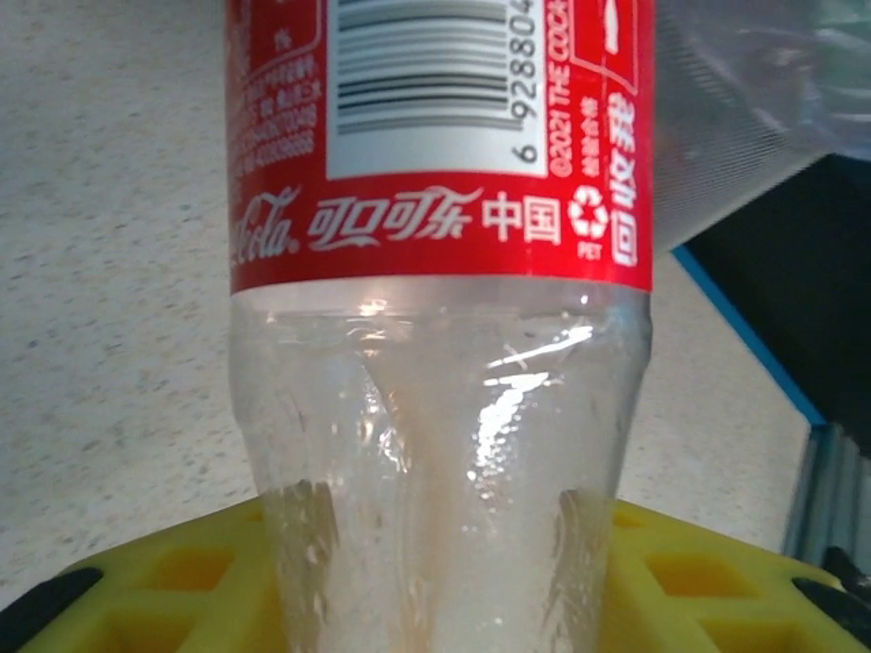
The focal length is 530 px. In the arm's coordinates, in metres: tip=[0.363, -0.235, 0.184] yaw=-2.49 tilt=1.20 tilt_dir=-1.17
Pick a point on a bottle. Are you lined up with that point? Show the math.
Bottle: at (436, 219)
Spot straight below the gripper: (217, 629)
Gap right in the picture ≈ -0.033 m, after correcting for the viewing angle (in raw pixels, the point is right of the landing spot)
Gap up in the picture ≈ 0.009 m
Picture right, in the arm's axes = (cos(yaw), sin(yaw)) = (cos(-2.49), sin(-2.49)) = (-0.795, -0.606)
Picture up, in the arm's axes = (-sin(yaw), cos(yaw)) = (0.606, -0.795)
Move = gap right × picture right + gap up × picture up = -0.033 × (-0.795, -0.606) + 0.009 × (0.606, -0.795) = (0.032, 0.013) m
New position = tip + move = (0.363, -0.235) + (0.032, 0.013) = (0.395, -0.222) m
Distance to move = √(0.032² + 0.013²) = 0.035 m
Lined up (within 0.02 m)? 0.035 ≥ 0.02, so no
